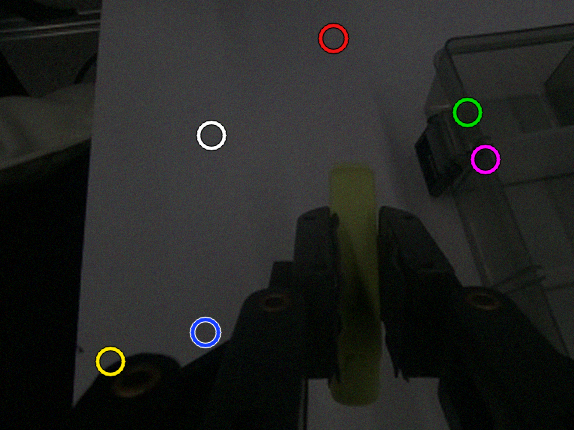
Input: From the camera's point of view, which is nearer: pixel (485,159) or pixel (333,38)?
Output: Pixel (485,159)
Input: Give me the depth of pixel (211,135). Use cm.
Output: About 19.2 cm
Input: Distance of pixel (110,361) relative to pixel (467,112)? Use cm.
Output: About 16.5 cm
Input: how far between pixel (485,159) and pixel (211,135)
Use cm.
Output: About 12.3 cm
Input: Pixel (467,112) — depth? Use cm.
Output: About 13.9 cm
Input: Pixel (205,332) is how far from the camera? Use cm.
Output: About 15.6 cm
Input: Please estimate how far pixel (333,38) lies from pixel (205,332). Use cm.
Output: About 16.3 cm
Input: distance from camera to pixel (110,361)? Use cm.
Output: About 15.5 cm
